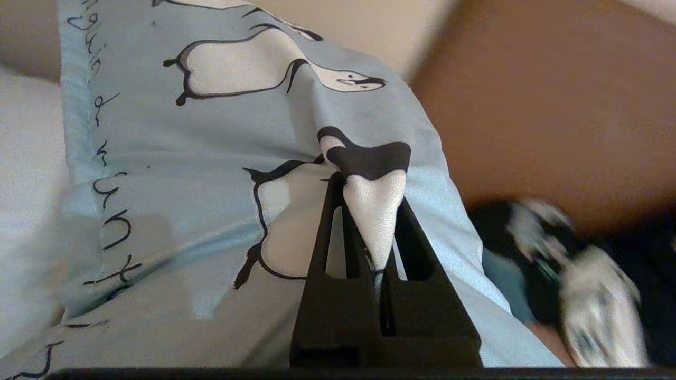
The z-distance from the camera to the spot at pixel (476, 168) is 749 millimeters.
The spot at pixel (577, 42) is at a depth of 515 millimeters.
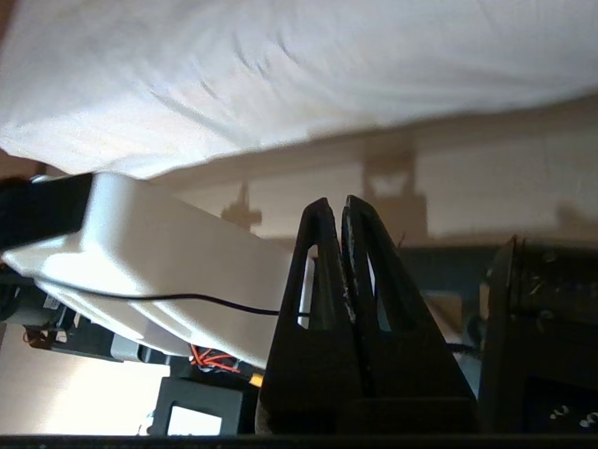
The z-distance from the camera to the spot at pixel (299, 127) is 820 millimeters.
The wrinkled white quilted duvet seen at (285, 75) is at a depth of 683 millimeters.
